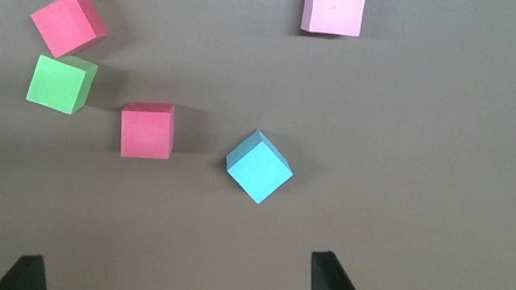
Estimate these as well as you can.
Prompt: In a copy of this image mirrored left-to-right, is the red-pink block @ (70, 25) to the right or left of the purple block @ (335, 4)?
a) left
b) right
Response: b

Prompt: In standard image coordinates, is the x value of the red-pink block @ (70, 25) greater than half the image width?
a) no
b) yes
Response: a

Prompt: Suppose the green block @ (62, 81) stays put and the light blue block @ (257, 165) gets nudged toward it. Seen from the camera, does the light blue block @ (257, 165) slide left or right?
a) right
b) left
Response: b

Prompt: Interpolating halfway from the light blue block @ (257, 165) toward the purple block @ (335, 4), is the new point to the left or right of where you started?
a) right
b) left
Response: a

